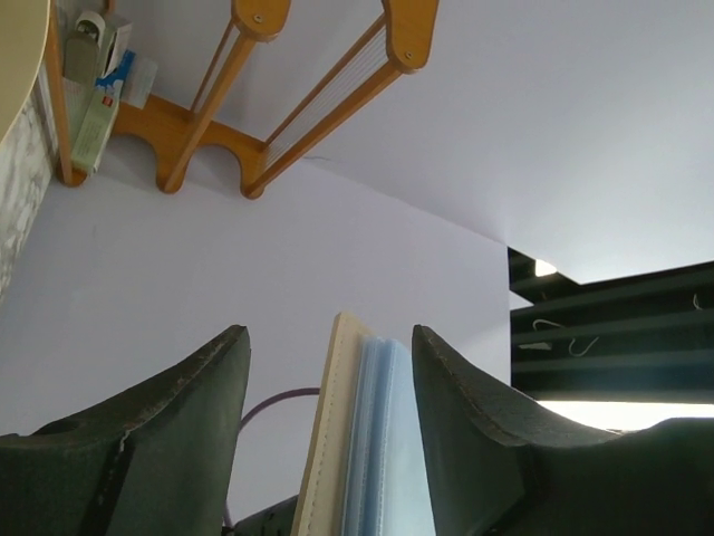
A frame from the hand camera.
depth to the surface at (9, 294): 65.6 centimeters
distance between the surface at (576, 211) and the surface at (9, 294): 98.6 centimeters
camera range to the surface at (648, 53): 61.2 centimeters
